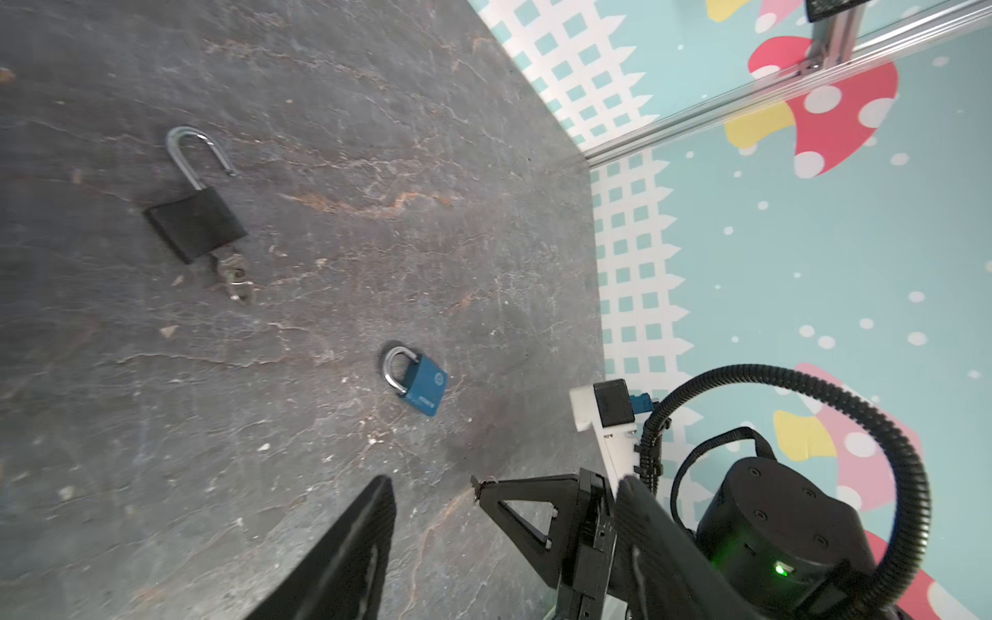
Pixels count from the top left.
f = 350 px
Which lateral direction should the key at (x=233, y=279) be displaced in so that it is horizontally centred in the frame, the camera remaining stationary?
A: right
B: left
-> A
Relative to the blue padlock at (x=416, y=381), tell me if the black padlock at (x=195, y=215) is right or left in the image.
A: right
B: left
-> B
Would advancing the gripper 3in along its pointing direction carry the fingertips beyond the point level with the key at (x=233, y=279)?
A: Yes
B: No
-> B
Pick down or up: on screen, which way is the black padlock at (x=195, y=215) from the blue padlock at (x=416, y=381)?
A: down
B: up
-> B
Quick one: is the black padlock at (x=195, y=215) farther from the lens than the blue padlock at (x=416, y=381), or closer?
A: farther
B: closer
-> B
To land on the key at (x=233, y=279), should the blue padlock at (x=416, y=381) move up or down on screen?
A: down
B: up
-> B
